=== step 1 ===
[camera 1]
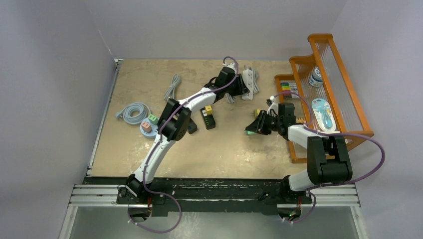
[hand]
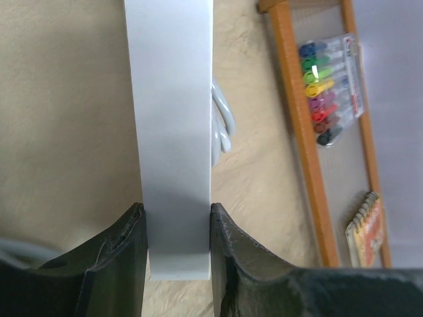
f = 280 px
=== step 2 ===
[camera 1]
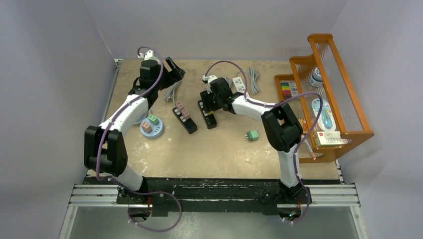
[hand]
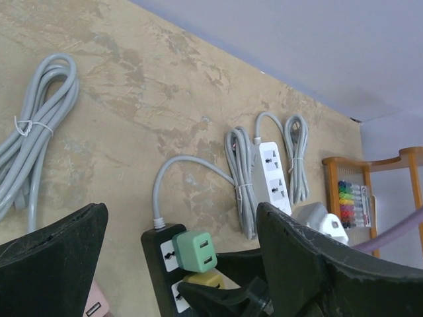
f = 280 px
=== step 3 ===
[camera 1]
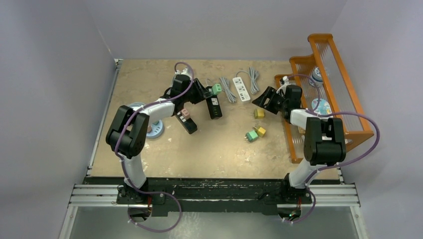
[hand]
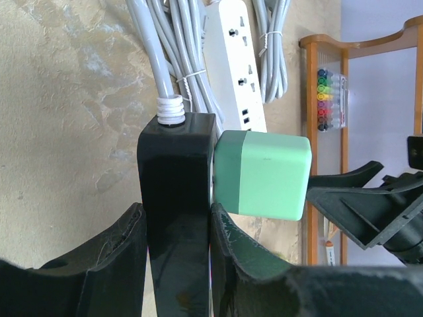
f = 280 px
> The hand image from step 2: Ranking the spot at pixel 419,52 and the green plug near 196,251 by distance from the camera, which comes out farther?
the spot at pixel 419,52
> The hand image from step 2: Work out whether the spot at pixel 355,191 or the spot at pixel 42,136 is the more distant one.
the spot at pixel 355,191
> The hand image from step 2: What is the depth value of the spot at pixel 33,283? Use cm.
7.8cm
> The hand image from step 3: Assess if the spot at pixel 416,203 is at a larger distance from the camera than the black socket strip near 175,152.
yes
